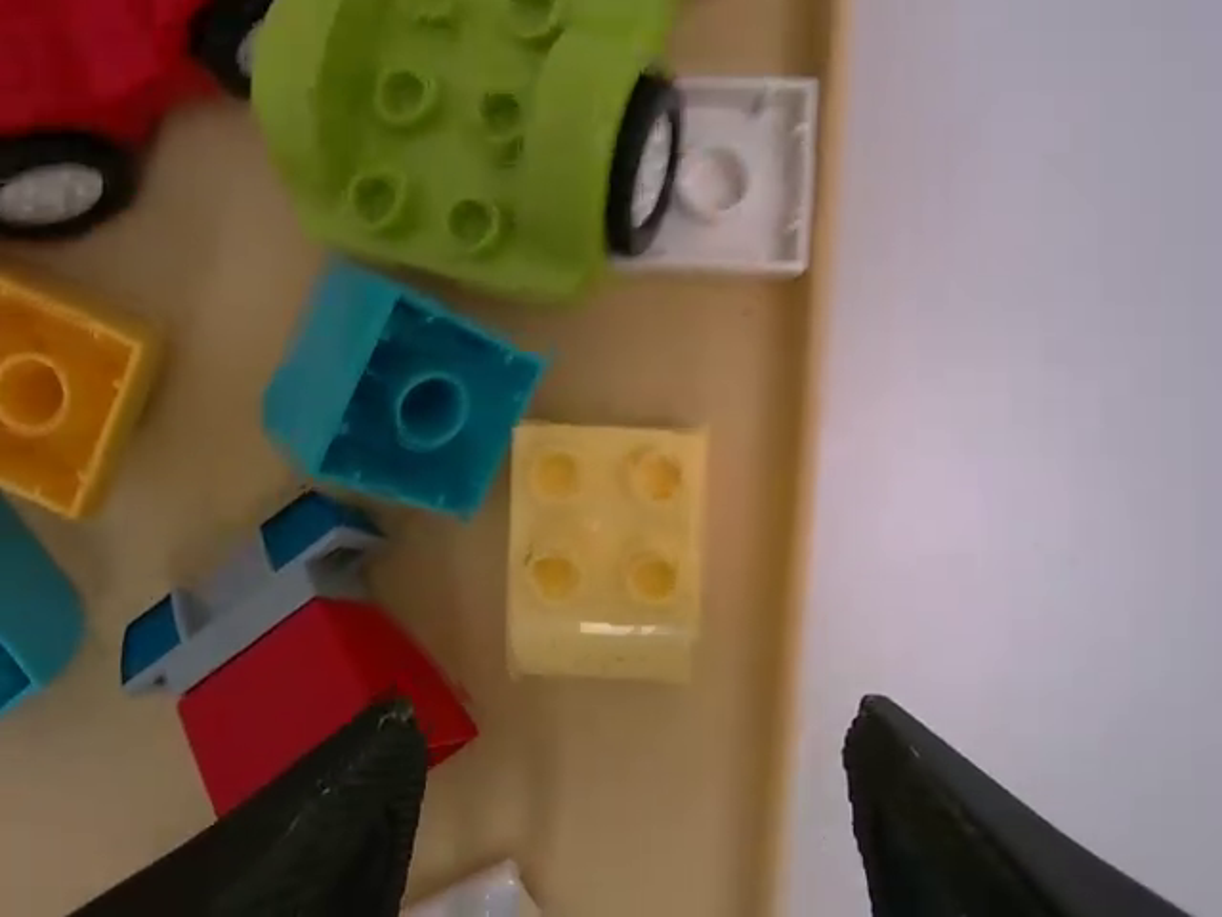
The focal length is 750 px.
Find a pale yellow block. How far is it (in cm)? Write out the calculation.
Position in the image: (604, 497)
Edges: (601, 674), (610, 428)
Apparent size = sqrt((610 - 601)^2 + (674 - 428)^2) = 246 px
Actual size ≈ 4.4 cm
Distance from the camera = focal length * actual size / apparent size = 750 * 4.4 / 246 = 13.4 cm
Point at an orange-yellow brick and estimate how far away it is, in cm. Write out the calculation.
Position in the image: (79, 363)
Edges: (11, 492), (85, 305)
Apparent size = sqrt((85 - 11)^2 + (492 - 305)^2) = 201 px
Actual size ≈ 3.3 cm
Distance from the camera = focal length * actual size / apparent size = 750 * 3.3 / 201 = 12.3 cm
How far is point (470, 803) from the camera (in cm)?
14.8
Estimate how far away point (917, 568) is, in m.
0.15
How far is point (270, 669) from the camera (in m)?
0.12
